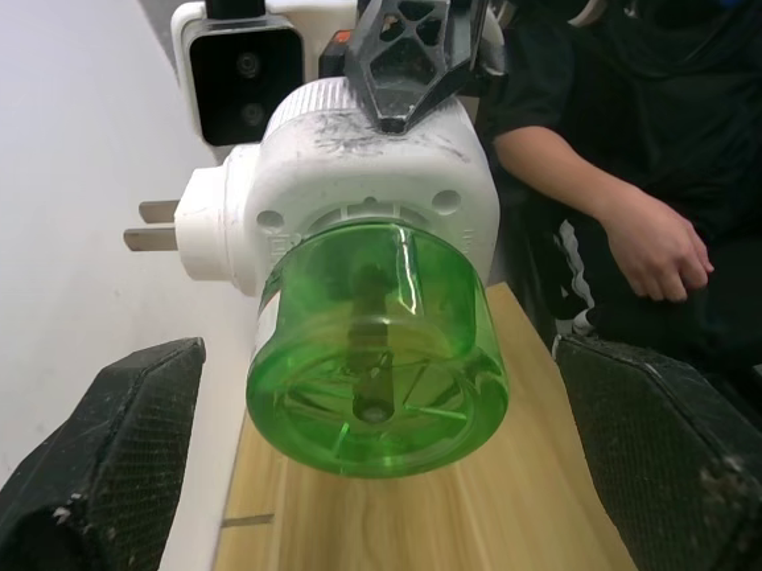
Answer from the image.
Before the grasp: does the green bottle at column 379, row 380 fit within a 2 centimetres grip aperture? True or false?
False
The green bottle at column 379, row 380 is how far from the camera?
9.0 centimetres
